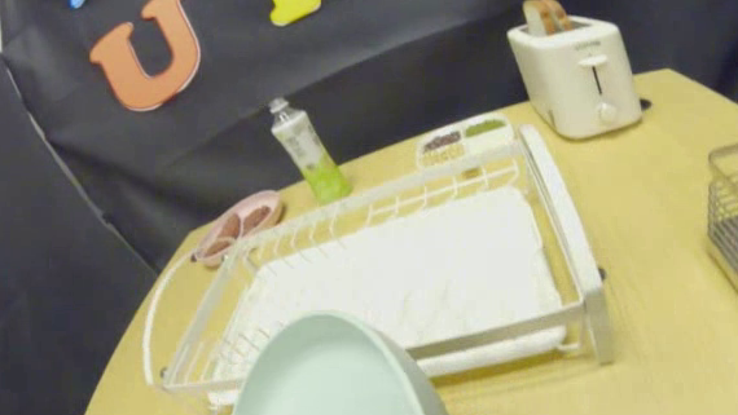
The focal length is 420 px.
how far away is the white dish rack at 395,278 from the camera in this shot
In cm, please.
43.0 cm
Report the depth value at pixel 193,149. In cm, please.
92.0 cm
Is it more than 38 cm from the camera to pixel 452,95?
yes
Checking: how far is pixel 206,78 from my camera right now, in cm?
83.0 cm
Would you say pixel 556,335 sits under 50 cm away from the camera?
yes
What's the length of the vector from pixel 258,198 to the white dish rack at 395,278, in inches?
20.1 in
